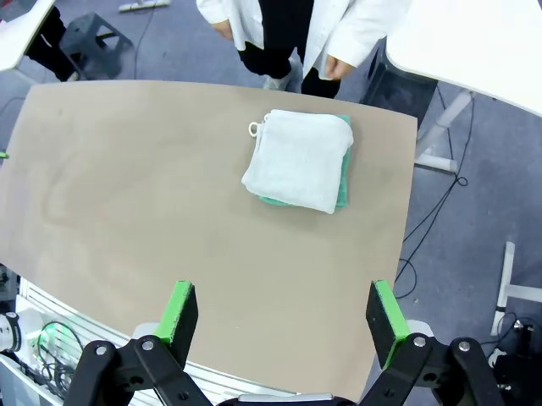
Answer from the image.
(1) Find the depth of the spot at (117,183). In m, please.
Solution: The spot at (117,183) sits about 0.654 meters away.
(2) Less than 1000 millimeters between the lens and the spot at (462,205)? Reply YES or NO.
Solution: NO
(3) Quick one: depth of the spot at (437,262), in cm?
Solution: I'd say 136.0 centimeters.
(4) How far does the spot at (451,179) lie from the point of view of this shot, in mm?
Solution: 1406 millimeters.
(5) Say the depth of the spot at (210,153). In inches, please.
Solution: The spot at (210,153) sits about 24.9 inches away.
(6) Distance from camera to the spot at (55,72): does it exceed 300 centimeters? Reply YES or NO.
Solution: NO
